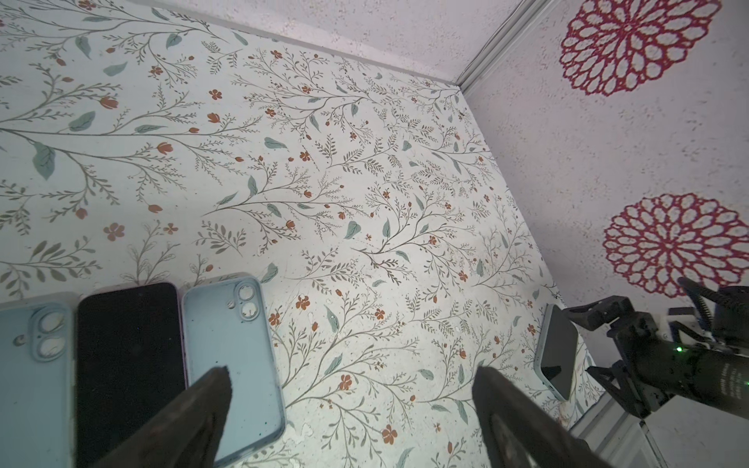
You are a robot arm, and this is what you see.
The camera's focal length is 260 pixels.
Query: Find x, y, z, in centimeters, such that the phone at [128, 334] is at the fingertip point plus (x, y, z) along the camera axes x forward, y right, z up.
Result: (13.1, -19.1, -3.1)
